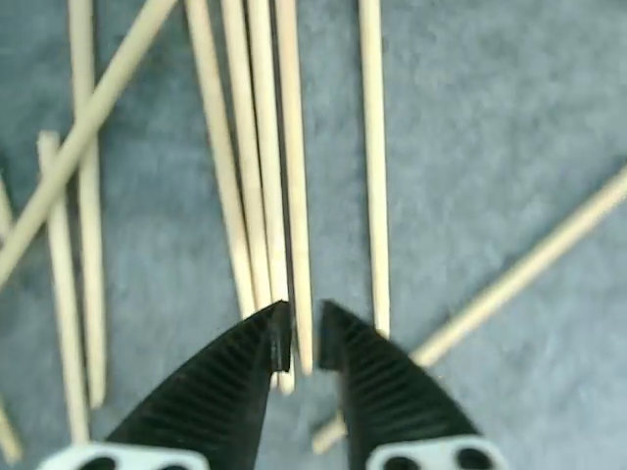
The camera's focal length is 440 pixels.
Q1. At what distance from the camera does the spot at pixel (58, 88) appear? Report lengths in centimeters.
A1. Approximately 14.4 cm

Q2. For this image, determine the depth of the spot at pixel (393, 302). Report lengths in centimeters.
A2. Approximately 16.7 cm

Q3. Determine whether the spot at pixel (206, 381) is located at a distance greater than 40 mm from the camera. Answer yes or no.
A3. Yes

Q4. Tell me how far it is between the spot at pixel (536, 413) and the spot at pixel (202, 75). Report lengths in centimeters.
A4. Approximately 18.3 cm

